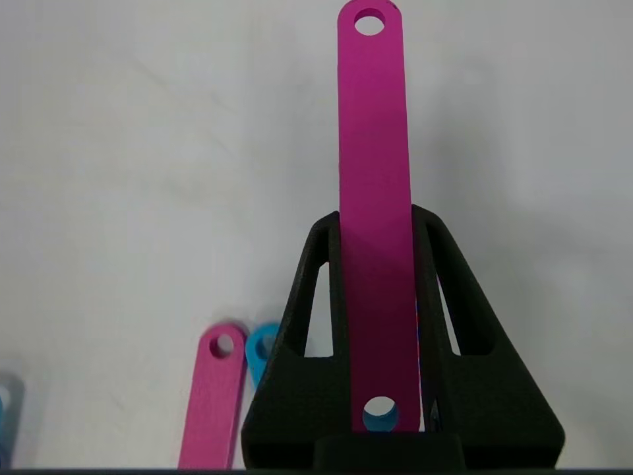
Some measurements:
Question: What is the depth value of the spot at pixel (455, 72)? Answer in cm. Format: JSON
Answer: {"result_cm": 18.5}

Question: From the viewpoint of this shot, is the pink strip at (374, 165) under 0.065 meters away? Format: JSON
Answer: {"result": false}

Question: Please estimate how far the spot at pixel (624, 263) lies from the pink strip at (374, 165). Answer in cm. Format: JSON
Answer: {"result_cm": 11.8}

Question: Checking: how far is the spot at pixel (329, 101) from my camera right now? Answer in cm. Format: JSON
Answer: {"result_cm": 18.7}

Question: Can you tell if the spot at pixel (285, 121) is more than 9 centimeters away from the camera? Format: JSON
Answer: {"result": true}

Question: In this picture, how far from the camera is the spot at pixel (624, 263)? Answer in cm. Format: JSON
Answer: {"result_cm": 16.3}

